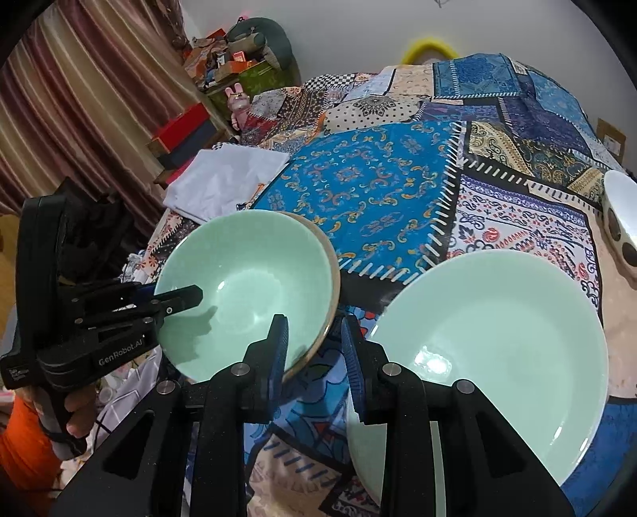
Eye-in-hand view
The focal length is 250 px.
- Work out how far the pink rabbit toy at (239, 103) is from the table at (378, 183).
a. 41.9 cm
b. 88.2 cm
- b
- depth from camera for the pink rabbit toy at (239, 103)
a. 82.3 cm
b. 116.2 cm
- a
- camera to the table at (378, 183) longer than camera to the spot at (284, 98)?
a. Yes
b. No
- b
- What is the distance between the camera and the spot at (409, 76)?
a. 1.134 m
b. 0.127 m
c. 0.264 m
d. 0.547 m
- d
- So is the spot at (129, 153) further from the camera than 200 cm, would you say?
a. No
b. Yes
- a
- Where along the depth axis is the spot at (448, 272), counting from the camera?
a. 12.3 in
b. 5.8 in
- b
